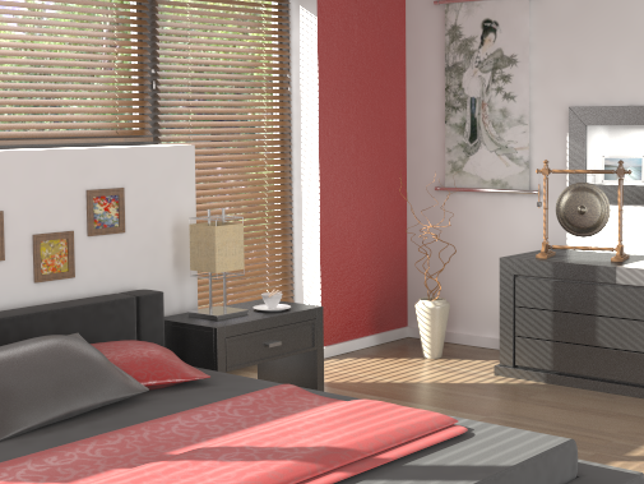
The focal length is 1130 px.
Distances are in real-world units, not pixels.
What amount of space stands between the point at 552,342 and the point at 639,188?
37.0 inches

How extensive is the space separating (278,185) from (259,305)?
101 centimetres

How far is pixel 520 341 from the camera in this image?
5.70 meters

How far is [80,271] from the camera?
489cm

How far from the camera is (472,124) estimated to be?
642 cm

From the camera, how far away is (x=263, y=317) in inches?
203

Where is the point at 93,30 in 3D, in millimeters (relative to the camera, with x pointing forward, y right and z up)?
(5277, -1064, 988)

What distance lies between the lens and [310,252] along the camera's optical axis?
627 cm

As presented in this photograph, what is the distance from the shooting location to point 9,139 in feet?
16.2

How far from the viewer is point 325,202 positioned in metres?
6.23

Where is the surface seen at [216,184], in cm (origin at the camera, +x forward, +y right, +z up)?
(585, -55, 30)

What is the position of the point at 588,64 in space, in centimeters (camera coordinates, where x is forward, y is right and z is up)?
(592, 141, 94)

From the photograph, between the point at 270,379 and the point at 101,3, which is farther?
the point at 270,379

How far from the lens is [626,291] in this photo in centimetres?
529

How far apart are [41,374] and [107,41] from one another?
1982 mm

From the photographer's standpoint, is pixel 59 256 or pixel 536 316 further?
pixel 536 316

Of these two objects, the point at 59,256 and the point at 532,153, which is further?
the point at 532,153

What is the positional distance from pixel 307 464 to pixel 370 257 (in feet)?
11.3

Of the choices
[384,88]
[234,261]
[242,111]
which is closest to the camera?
[234,261]

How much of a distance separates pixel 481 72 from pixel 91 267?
8.52 feet

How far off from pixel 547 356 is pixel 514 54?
1711mm

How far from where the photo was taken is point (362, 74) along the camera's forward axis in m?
6.41

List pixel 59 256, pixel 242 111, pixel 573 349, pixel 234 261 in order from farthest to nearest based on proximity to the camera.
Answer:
pixel 242 111 → pixel 573 349 → pixel 234 261 → pixel 59 256
